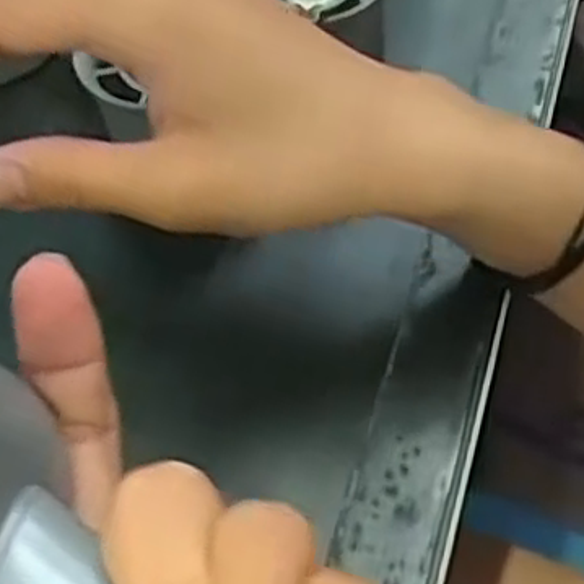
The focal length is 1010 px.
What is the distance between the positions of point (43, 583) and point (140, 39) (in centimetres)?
12.0

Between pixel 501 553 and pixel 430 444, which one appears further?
pixel 501 553

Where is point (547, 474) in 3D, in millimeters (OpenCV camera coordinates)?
(222, 157, 893)

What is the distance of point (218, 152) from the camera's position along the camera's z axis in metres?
0.225

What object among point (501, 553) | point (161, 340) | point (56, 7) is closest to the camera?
point (56, 7)

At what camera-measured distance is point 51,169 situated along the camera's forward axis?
241 mm

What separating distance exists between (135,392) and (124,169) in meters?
0.150

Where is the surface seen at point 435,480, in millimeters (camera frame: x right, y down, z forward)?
(40, 52, 289)

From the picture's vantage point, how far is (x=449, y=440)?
294 mm

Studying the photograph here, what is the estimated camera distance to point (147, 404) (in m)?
0.372

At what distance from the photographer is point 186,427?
0.374m

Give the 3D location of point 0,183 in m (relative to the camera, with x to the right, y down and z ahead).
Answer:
(-0.071, -0.027, 0.246)

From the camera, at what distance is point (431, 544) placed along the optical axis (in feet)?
0.921

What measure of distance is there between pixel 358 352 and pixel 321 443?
37 millimetres

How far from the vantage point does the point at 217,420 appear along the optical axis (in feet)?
1.224

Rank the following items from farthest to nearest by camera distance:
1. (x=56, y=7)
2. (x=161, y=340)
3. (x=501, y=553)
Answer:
1. (x=501, y=553)
2. (x=161, y=340)
3. (x=56, y=7)

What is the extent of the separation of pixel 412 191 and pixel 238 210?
44 mm

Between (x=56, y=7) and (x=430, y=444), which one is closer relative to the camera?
(x=56, y=7)

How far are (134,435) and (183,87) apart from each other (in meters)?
0.179

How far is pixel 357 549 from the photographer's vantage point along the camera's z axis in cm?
28.1

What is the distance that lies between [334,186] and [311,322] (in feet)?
0.441

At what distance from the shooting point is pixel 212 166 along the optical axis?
0.745ft

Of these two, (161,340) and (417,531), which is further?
(161,340)
